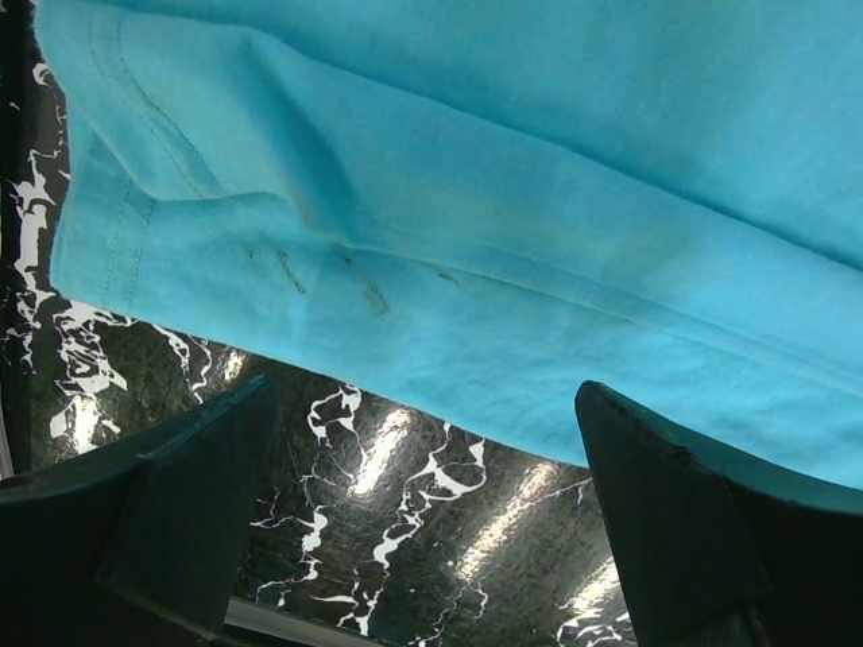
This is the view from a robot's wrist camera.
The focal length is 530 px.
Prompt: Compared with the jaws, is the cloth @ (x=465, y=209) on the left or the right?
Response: Looks like right.

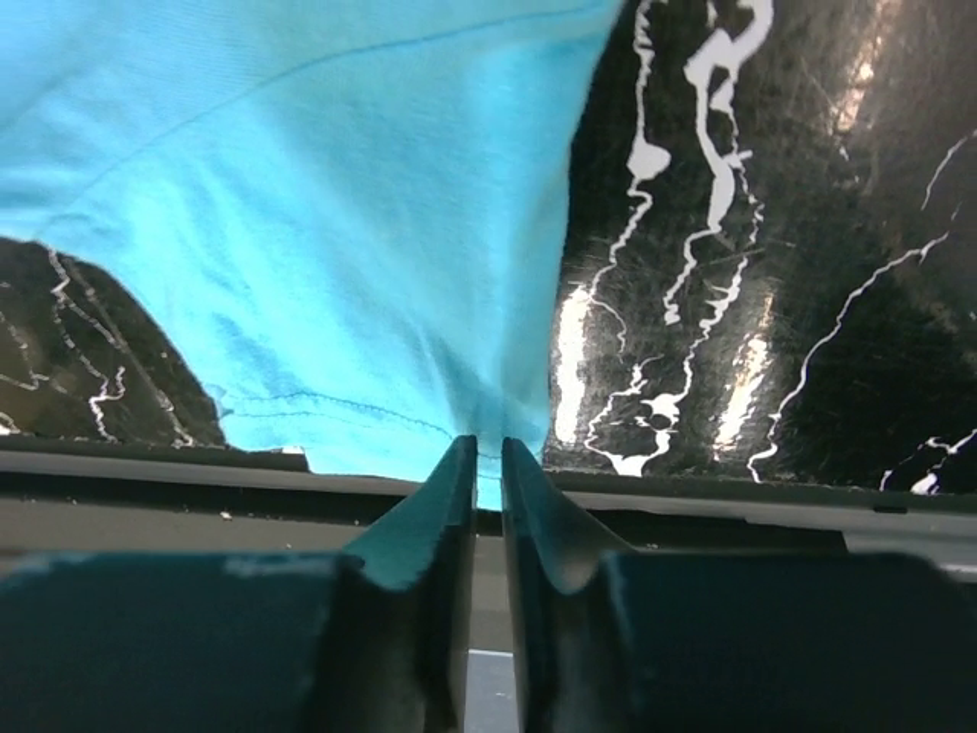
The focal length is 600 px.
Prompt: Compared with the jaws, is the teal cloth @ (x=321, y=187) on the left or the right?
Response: Looks like left.

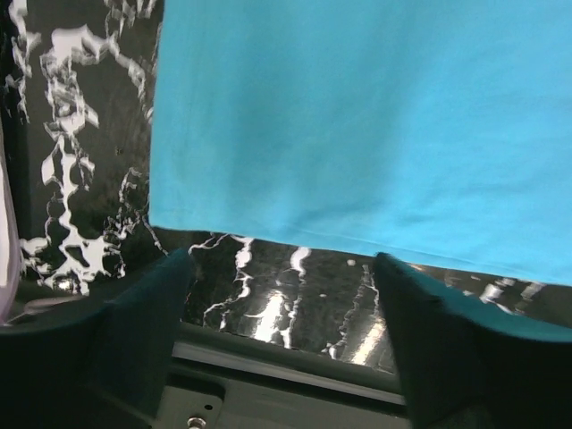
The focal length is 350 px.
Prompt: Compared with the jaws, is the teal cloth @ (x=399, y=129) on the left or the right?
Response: Looks like right.

